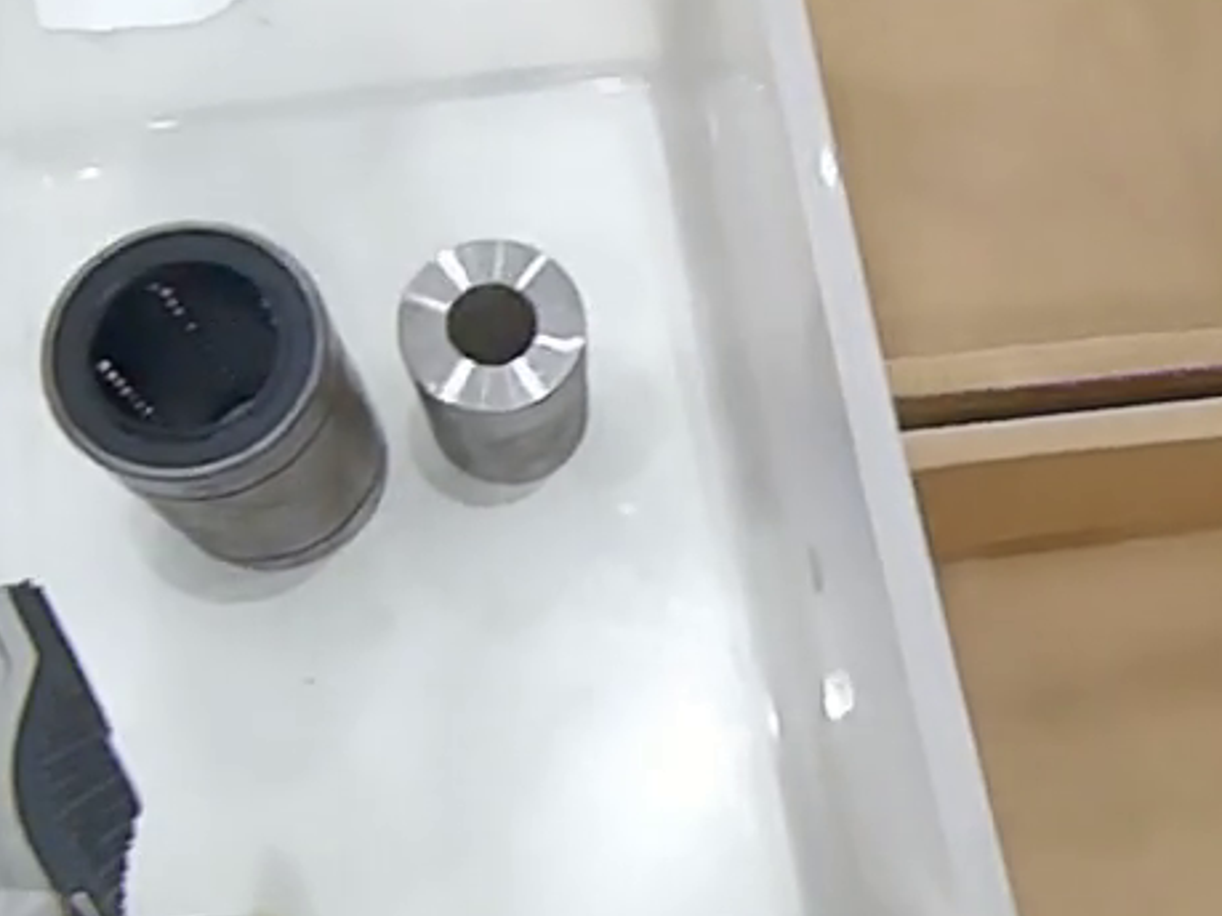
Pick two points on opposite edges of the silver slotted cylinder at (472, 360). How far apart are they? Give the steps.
Physical size ≈ 3.7 cm
Edge pixels: (403, 360), (587, 360)
Size in the image = 587 - 403 = 184 px
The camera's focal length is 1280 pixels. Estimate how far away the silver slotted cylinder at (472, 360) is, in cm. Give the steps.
Distance = focal length × physical size / size in the image = 1280 × 3.7 / 184 = 25.7 cm
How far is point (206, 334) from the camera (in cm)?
26.6
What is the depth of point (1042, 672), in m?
0.299
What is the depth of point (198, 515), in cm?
24.9
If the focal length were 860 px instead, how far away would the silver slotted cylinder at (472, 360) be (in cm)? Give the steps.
Distance = focal length × physical size / size in the image = 860 × 3.7 / 184 = 17.3 cm
